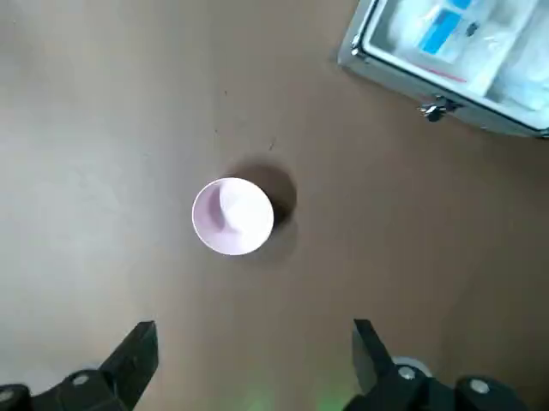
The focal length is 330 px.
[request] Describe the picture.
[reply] A small, round, pale pink container sits on a brownish surface, with black gripper parts at the bottom and part of a metal-edged case holding plastic-wrapped items at the top right.
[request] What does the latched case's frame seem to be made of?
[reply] Shiny metal, it seems.
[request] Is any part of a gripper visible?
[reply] Yes, at the bottom edge.
[request] Relative to my gripper, is the pink bowl at (233, 215) on the left or the right?
[reply] left
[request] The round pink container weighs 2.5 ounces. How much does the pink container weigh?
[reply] 2.5 ounces
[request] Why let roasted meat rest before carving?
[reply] Resting helps the meat hold on to its juices when it's cut.
